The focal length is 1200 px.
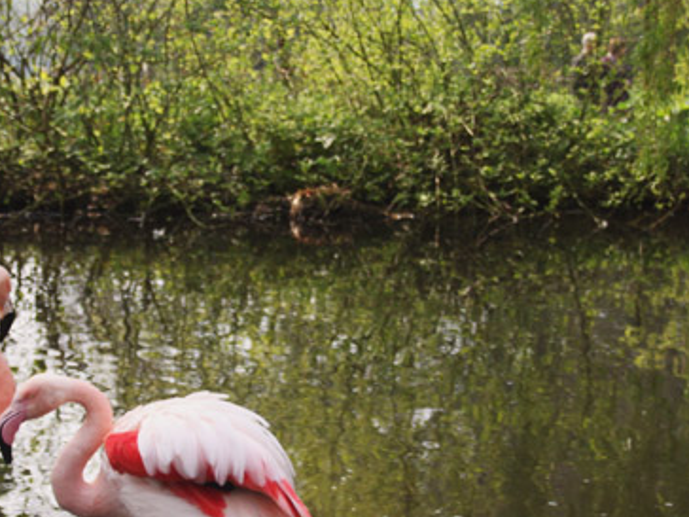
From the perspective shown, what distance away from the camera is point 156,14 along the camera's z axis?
422 inches

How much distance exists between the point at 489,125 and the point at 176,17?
3.07 metres

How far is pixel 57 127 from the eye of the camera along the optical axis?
10.9 m

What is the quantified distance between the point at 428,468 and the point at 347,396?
0.96 metres

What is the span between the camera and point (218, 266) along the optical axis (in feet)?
29.5

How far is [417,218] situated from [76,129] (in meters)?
3.32

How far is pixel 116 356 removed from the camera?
5.92 meters

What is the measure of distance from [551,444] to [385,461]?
27.4 inches

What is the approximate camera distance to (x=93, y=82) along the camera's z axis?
10435 millimetres

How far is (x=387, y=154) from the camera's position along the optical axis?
11.4 metres

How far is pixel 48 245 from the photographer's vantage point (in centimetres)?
1007

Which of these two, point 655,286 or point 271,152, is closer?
point 655,286

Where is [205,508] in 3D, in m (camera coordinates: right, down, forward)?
(-0.36, 0.64, 3.10)

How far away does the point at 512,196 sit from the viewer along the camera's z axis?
11.7 meters

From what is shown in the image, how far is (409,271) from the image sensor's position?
343 inches

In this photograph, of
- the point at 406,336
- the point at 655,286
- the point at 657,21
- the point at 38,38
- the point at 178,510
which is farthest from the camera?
the point at 38,38

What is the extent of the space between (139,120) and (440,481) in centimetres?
770

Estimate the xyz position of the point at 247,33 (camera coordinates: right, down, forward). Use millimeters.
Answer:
(-947, -2189, 11587)

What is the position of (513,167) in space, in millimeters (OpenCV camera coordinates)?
(1604, -862, 11340)

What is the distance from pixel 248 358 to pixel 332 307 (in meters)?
1.43

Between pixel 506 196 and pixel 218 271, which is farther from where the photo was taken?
pixel 506 196

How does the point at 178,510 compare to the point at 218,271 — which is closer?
the point at 178,510

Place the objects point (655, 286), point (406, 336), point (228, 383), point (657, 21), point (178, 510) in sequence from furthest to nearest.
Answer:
point (655, 286)
point (406, 336)
point (228, 383)
point (657, 21)
point (178, 510)
